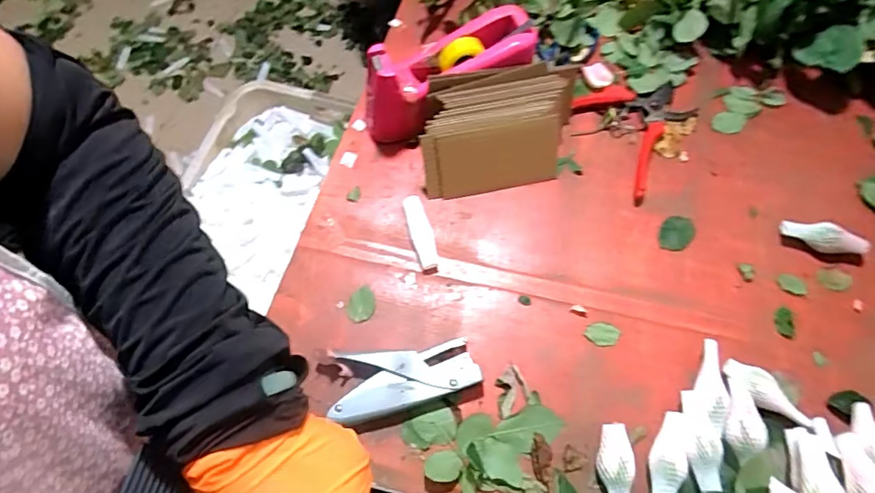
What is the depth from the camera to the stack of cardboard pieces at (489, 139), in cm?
59.5
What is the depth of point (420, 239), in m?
0.574
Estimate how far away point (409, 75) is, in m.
0.582
